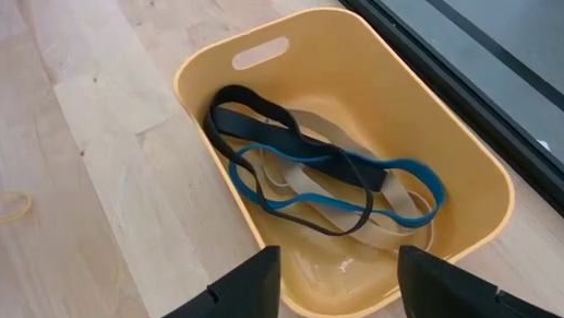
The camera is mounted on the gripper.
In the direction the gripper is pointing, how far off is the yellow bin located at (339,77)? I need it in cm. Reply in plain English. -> 21.6 cm from the fingertips.
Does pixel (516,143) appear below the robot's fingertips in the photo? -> No.
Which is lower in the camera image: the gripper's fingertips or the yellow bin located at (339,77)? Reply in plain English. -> The gripper's fingertips are lower in the camera image.
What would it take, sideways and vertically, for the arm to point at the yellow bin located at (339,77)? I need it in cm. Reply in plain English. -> Correction is 1.8 cm right and 4.7 cm up.
